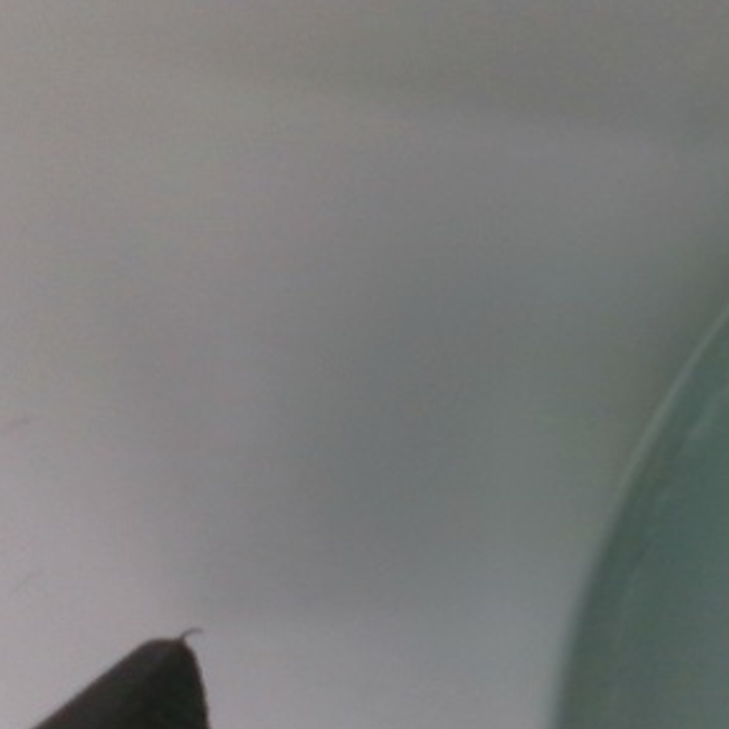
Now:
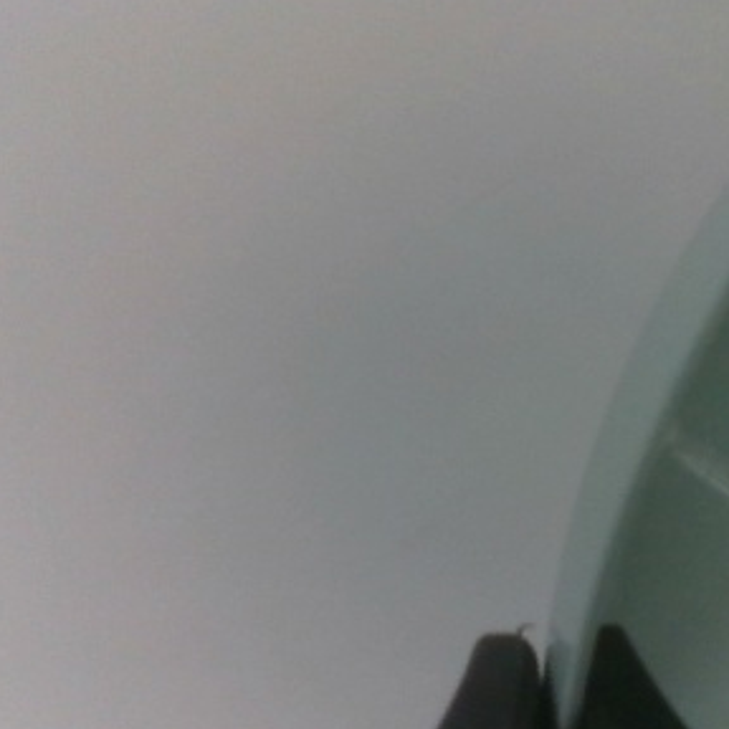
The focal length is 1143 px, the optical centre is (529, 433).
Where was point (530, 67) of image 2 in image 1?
out of view
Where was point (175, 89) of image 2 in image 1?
out of view
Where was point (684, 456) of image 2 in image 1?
moved
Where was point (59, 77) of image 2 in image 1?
out of view
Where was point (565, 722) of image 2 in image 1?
on the gripper
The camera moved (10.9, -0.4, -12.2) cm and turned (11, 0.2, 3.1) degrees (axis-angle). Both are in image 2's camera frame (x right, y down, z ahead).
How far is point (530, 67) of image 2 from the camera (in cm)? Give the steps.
Match in image 1: out of view, so can't triangulate
Depth by eye ~ 26.4 cm
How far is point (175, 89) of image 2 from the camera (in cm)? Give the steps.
Match in image 1: out of view, so can't triangulate
Depth by eye ~ 25.1 cm
